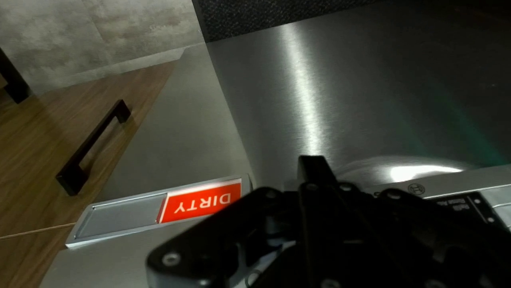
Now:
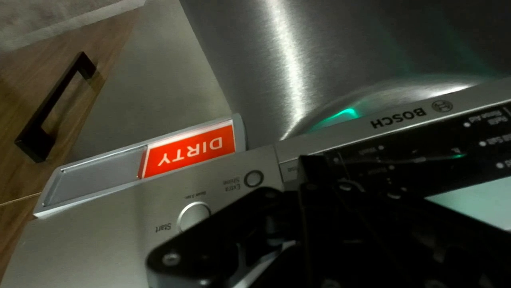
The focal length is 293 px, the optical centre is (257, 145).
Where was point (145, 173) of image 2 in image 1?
[162, 218]
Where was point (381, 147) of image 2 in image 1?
hidden
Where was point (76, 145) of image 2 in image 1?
[107, 185]
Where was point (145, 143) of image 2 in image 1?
[166, 191]
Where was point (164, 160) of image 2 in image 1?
[180, 208]
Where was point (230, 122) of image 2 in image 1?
[239, 180]
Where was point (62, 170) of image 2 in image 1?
[93, 207]
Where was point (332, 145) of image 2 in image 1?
hidden
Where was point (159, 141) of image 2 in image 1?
[178, 190]
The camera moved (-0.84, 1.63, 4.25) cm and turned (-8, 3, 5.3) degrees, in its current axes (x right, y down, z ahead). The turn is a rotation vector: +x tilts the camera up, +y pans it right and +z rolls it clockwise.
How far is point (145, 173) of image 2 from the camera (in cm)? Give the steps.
Same point in image 1: (162, 218)
Lens distortion: small
Without the rotation = (162, 218) rotated by (8, -3, -5.3) degrees = (153, 186)
Disparity in y = 186 − 173 = 13 px
Pixels from centre = 186 − 145 = 41 px
Depth = (focal length × move down − pixels from centre × move ahead) ÷ disparity = (293 × 1.63 − 41 × 4.25) ÷ 13 = (477.59 − 174.25) ÷ 13 = 303.34 ÷ 13 = 23.3 cm
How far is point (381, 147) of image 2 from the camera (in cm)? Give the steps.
Same point in image 1: hidden, so can't triangulate
Depth by eye ≈ 18.1 cm
